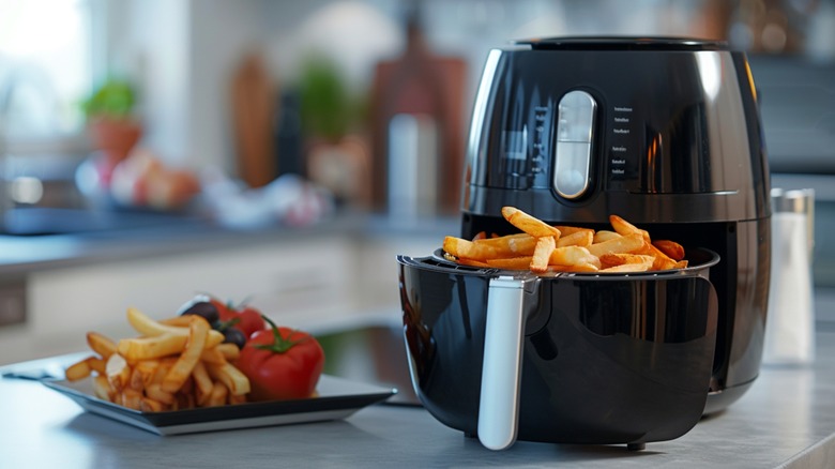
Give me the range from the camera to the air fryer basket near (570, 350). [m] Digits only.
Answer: 1.46
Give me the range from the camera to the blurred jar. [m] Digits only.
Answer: 1.91
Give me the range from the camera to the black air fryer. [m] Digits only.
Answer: 1.60
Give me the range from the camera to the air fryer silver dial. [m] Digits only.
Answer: 1.60
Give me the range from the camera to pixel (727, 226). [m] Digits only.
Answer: 1.63
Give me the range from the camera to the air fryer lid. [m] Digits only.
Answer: 1.62
